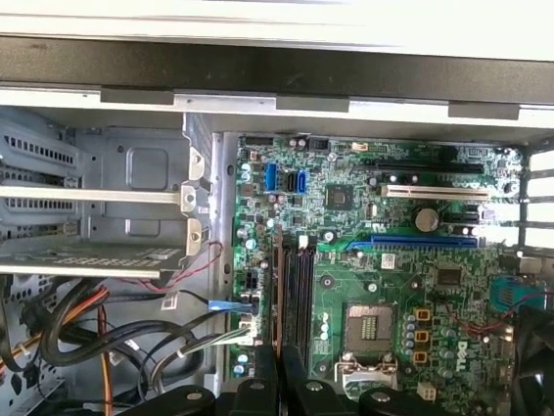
**Any idea how far the square processor socket at (367,322) is from the motherboard at (376,256), in cm? Answer in JSON.**
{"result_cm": 5.7}

**What is the distance between the camera and the motherboard at (376,256), in cm? Answer in JSON.**
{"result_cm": 32.7}

**will need to grip the square processor socket at (367,322), how wide is it
(Unit: cm) Answer in JSON.**
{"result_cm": 4.1}

